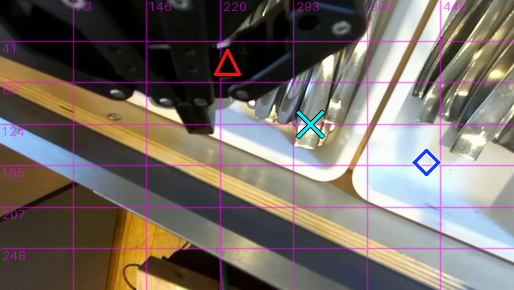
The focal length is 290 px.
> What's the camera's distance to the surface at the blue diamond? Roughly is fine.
approx. 223mm
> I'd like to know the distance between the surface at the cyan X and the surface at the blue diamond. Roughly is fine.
approx. 92mm
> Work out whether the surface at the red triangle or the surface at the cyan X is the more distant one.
the surface at the cyan X
